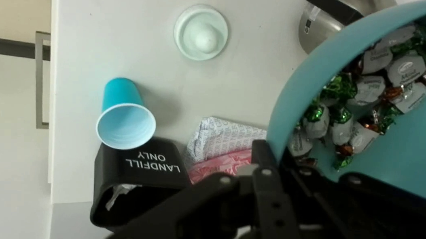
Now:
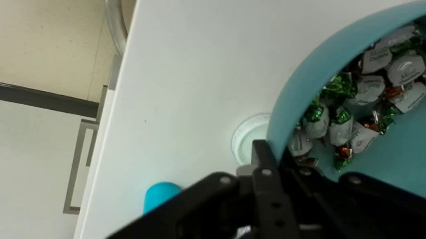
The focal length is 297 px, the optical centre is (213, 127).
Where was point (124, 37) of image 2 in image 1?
out of view
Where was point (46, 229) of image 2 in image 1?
[25, 153]
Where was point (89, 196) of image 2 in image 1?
[53, 98]
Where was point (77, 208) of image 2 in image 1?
[48, 124]
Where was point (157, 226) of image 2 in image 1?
on the gripper
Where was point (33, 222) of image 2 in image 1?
[11, 149]
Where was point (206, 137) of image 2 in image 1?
[149, 31]
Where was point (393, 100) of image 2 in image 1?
moved
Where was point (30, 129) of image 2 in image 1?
out of view
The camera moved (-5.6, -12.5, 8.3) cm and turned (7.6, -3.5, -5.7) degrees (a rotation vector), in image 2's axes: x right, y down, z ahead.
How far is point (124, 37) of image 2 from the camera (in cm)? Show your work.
In image 1: out of view, so can't triangulate
Depth ≈ 42.6 cm
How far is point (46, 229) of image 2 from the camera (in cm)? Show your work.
In image 1: (25, 153)
Lens distortion: small
Corrected for the turn = (25, 153) rotated by (-7.6, 3.5, 5.7) degrees = (43, 174)
Disparity in y = 174 - 229 = -55 px
Pixels from centre = 174 - 127 = 47 px
Depth = (focal length × move down - pixels from centre × move ahead) / disparity = (297 × (-12.5) - 47 × 8.3) / (-55) = (-3712.5 - 390.1) / (-55) = -4102.6 / (-55) = 74.6 cm
